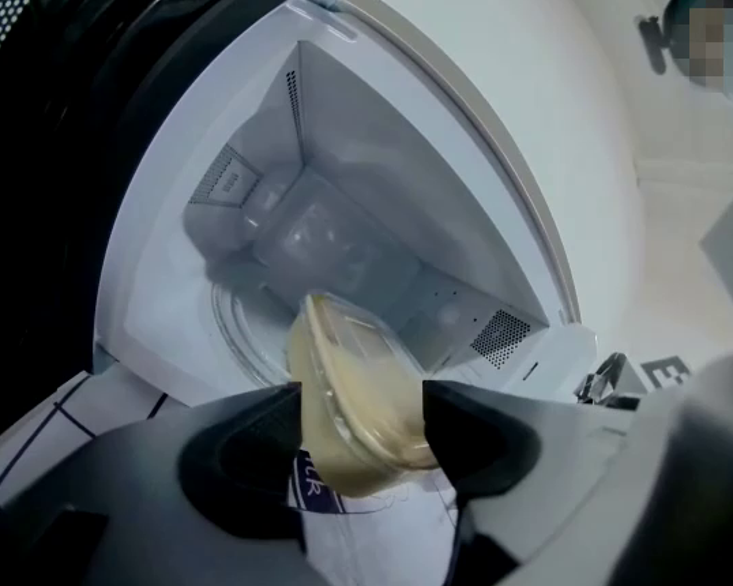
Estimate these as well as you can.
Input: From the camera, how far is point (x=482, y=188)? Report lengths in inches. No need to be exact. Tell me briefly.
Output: 4 inches or so.
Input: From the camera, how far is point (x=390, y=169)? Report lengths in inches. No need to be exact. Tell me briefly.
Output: 6 inches or so.
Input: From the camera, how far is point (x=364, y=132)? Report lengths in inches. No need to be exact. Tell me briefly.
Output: 4 inches or so.
